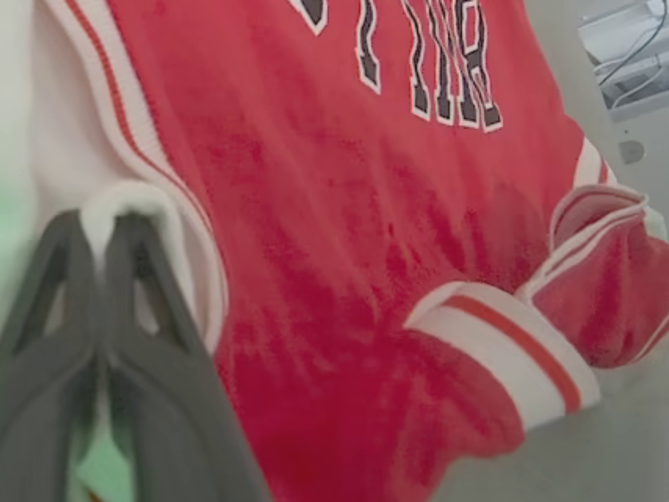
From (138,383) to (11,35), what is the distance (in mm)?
52

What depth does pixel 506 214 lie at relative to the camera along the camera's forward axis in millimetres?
304

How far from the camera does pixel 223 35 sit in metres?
0.168

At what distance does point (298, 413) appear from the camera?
0.166 m

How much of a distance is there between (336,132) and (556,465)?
0.608 feet

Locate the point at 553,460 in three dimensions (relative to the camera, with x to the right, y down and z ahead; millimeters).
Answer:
(77, 75, 334)

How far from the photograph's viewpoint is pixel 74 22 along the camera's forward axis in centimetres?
12.0

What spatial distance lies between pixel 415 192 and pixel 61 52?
13.9 cm

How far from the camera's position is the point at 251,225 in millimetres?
169

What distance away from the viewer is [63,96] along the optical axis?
0.378 ft

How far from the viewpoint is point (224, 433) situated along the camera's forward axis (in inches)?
2.82

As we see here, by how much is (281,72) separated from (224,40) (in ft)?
0.079

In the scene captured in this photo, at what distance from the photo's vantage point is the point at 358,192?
0.700 feet

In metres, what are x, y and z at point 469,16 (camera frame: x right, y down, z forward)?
(0.053, -0.093, 0.322)

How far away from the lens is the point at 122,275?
0.287 ft

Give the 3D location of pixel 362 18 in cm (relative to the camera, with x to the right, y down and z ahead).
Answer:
(0.9, -6.9, 23.6)
